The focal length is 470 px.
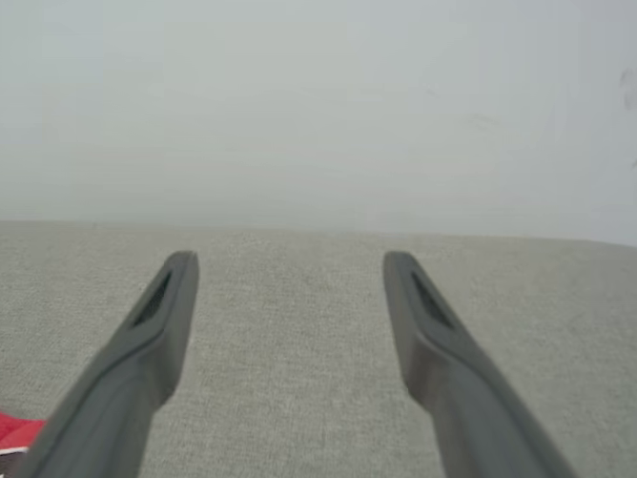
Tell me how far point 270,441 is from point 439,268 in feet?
0.694

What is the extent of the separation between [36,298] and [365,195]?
0.399 metres

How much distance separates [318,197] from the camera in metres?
0.617

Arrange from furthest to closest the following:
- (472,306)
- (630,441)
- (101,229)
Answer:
(101,229), (472,306), (630,441)

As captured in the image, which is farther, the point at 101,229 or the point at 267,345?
the point at 101,229

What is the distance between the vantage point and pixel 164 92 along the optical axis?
565 mm

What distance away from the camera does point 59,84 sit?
571 mm

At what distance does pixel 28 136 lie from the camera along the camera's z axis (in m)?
0.610

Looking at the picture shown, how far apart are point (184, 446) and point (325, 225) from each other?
1.405 feet

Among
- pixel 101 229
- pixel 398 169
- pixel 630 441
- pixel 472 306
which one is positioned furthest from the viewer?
pixel 398 169

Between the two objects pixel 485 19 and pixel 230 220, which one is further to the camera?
pixel 230 220

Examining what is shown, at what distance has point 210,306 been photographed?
33.6 cm

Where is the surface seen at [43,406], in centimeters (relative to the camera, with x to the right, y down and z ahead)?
(-15.9, 9.7, 25.5)

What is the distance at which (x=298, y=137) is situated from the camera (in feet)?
1.904

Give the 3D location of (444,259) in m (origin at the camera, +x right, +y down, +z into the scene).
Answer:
(0.107, 0.017, 0.406)

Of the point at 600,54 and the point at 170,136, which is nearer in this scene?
the point at 600,54

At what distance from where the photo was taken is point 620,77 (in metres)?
0.516

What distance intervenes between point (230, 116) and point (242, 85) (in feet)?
0.139

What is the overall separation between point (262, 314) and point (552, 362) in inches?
7.40

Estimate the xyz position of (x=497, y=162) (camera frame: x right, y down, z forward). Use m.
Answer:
(0.214, -0.092, 0.574)

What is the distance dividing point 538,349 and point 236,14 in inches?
17.82

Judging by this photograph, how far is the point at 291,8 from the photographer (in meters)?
0.511

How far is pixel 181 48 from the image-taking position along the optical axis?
1.768 ft
